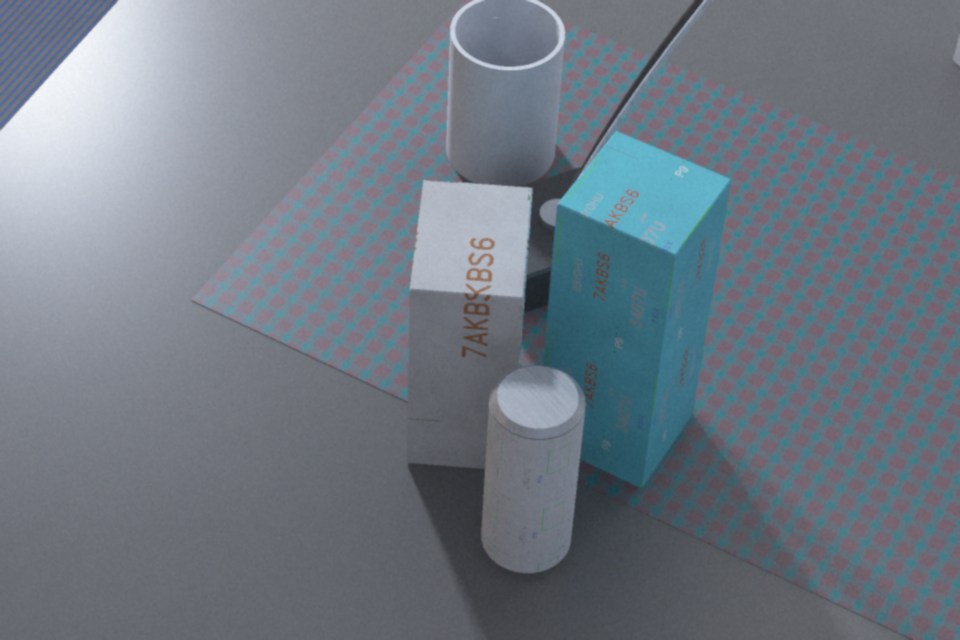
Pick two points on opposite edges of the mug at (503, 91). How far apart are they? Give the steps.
Actual size ≈ 7.4 cm
Endpoints: (448, 90), (559, 94)
Size in the image = √((559 - 448)² + (94 - 90)²) = 111 px
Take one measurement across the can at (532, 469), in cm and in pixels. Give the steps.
Actual size ≈ 5.2 cm
Endpoints: (485, 466), (577, 472)
Size in the image = √((577 - 485)² + (472 - 466)²) = 92 px
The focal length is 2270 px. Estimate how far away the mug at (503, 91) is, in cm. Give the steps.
Distance from the camera = focal length × actual size / size in the image = 2270 × 7.4 / 111 = 151.3 cm
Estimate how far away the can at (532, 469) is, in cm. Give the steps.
Distance from the camera = focal length × actual size / size in the image = 2270 × 5.2 / 92 = 128.3 cm
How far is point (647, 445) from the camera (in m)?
1.351
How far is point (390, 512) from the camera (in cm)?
136.5
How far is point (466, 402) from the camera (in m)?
1.342
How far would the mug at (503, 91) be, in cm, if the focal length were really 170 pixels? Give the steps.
Distance from the camera = focal length × actual size / size in the image = 170 × 7.4 / 111 = 11.3 cm
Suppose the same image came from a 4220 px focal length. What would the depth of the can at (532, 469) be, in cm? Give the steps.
Distance from the camera = focal length × actual size / size in the image = 4220 × 5.2 / 92 = 238.5 cm
